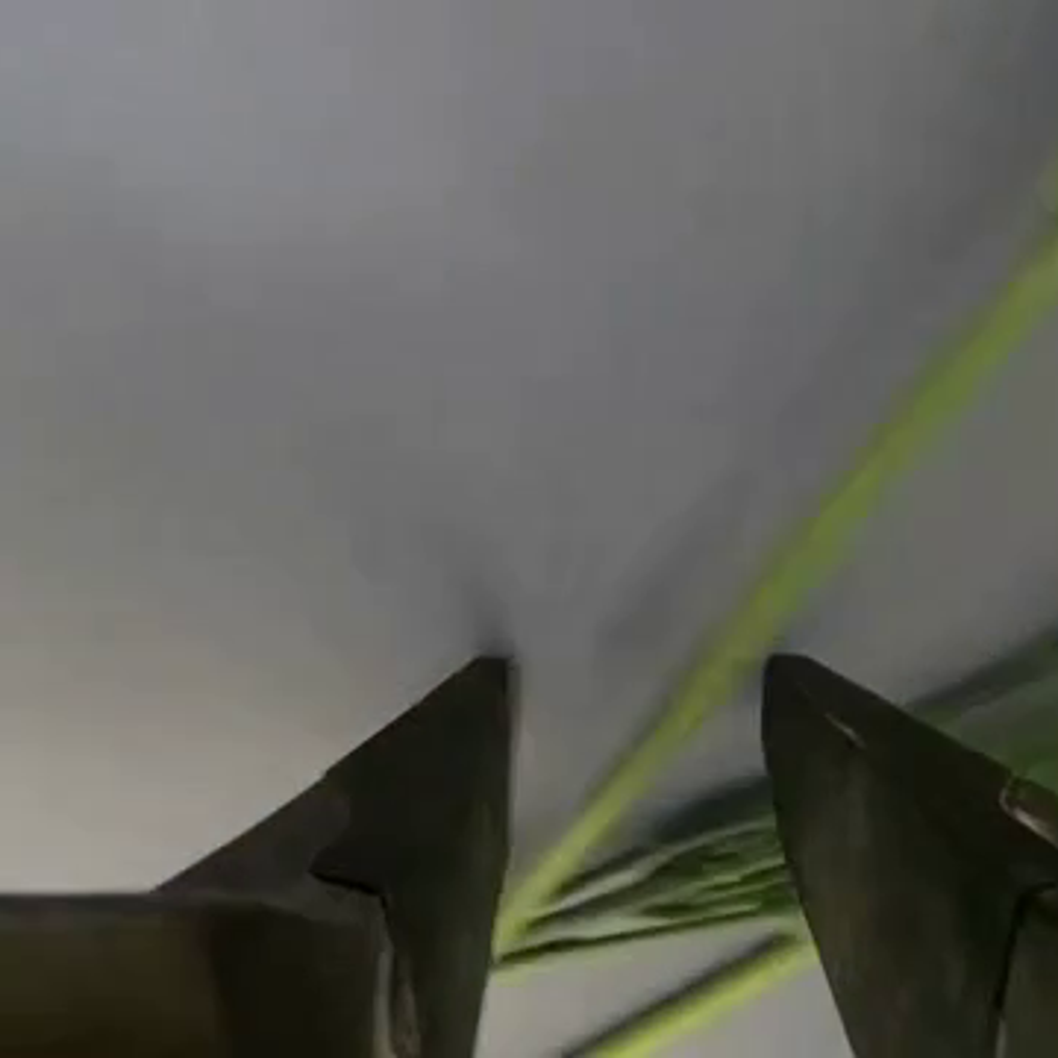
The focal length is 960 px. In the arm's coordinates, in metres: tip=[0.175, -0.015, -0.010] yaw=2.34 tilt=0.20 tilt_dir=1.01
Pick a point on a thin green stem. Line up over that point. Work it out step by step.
Thin green stem: at (833, 530)
Spot straight below the gripper: (631, 682)
Error right in the image ≈ 0.021 m
Error up in the image ≈ 0.020 m
Image right, in the arm's axes = (cos(yaw), sin(yaw)) = (cos(2.34), sin(2.34)) = (-0.696, 0.718)
Image up, in the arm's axes = (-sin(yaw), cos(yaw)) = (-0.718, -0.696)
Move = error right · image right + error up · image up = 0.021 · (-0.696, 0.718) + 0.020 · (-0.718, -0.696) = (-0.029, 0.001) m
Goal = tip + move = (0.175, -0.015) + (-0.029, 0.001) = (0.146, -0.014) m
Distance to move = √((-0.029)² + 0.001²) = 0.029 m
Lined up before moving (within 0.02 m)? 0.029 ≥ 0.02, so no
